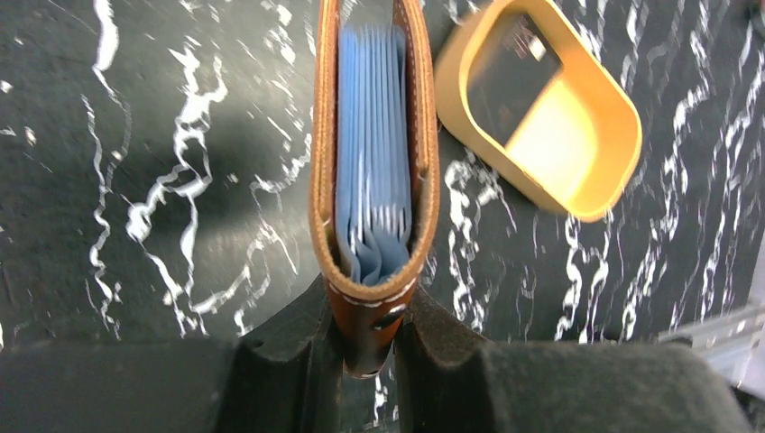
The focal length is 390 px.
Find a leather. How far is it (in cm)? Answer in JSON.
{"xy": [367, 307], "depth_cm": 6.8}
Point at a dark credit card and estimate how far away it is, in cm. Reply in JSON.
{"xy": [516, 63], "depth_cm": 27.3}
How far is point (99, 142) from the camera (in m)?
0.205
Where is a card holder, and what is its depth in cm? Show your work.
Pixel: (373, 200)
Opposite edges: (310, 185), (438, 190)
Span in the image = sqrt((438 - 310)^2 + (190 - 185)^2) = 128 px
Real span: about 2.2 cm
Distance = focal length * real span / span in the image = 390 * 2.2 / 128 = 6.7 cm
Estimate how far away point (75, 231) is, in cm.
20.9
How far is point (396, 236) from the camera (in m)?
0.067
